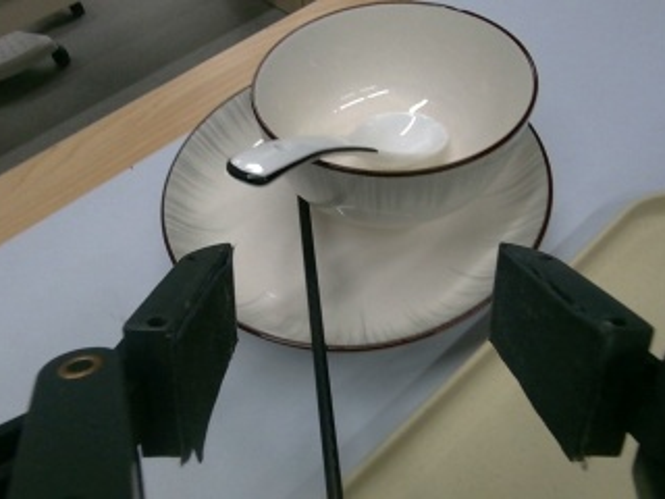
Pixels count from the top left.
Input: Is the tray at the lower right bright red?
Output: No, it's beige.
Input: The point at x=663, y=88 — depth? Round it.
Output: Around 26 centimetres
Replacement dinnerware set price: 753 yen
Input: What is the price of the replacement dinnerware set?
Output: 753 yen
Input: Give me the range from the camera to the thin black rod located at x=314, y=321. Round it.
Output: Around 17 centimetres
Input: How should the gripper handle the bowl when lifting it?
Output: Grip it gently and keep it level, since it looks breakable and the spoon could slide out.
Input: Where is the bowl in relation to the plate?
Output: The bowl is sitting on top of the plate.
